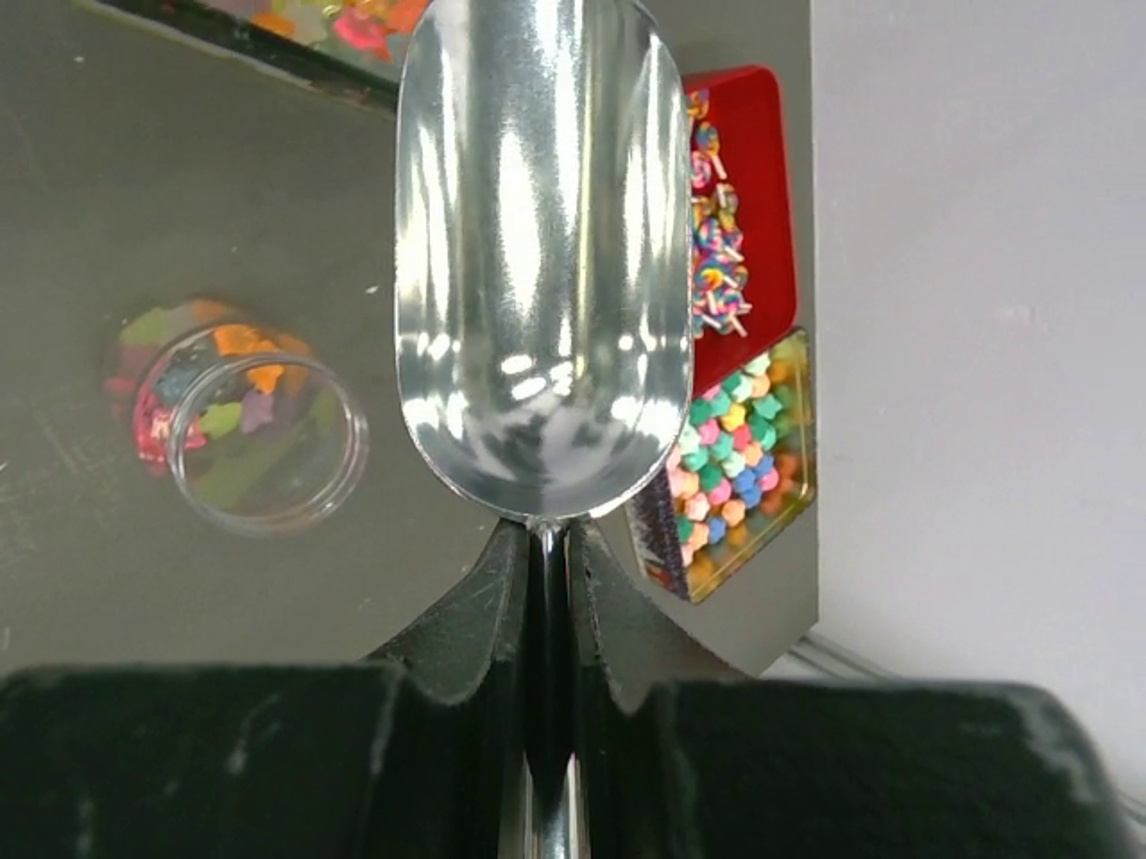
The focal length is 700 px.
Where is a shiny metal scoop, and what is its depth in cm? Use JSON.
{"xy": [543, 340], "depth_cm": 11.8}
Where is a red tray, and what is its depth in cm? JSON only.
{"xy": [745, 117], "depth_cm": 46.6}
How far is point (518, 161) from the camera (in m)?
0.11
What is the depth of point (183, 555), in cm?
34.3
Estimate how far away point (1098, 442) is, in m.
0.50
